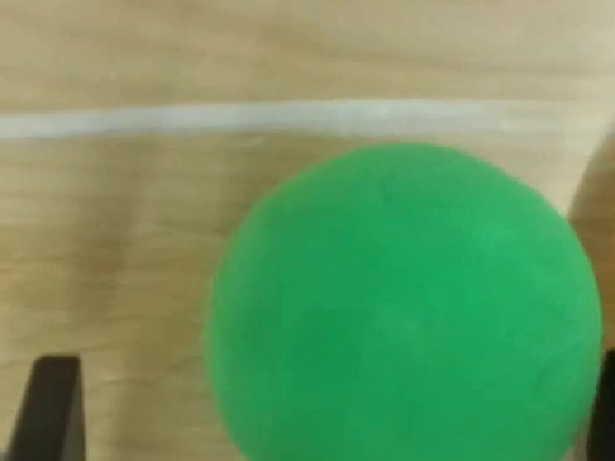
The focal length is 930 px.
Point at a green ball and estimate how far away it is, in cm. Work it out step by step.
Pixel: (406, 307)
Edges: (209, 310), (598, 359)
Span in the image = sqrt((598 - 209)^2 + (359 - 310)^2) = 392 px
Actual span ≈ 5.6 cm
Distance = focal length * actual span / span in the image = 930 * 5.6 / 392 = 13.3 cm
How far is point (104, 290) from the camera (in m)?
0.173
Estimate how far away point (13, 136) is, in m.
0.162
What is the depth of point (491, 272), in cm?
12.5
